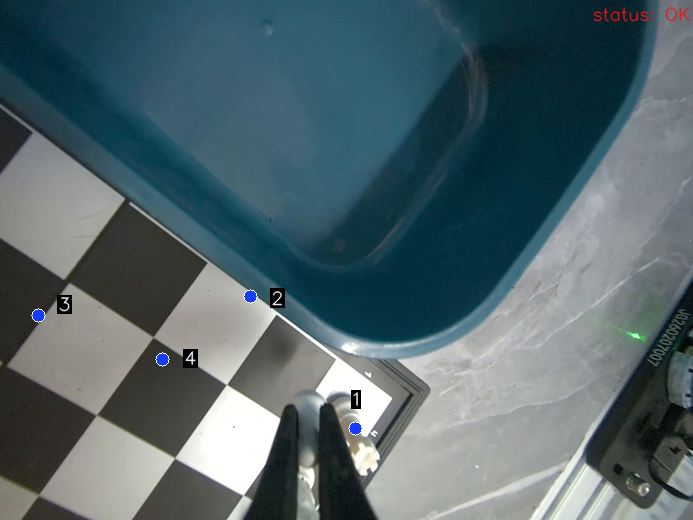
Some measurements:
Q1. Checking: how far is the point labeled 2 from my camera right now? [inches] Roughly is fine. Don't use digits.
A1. Five inches.

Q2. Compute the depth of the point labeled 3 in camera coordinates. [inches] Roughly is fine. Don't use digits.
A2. Four inches.

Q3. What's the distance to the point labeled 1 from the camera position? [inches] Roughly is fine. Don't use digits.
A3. Five inches.

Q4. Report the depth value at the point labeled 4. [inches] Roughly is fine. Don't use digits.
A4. Four inches.

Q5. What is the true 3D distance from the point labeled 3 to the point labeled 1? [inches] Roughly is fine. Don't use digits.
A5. Five inches.

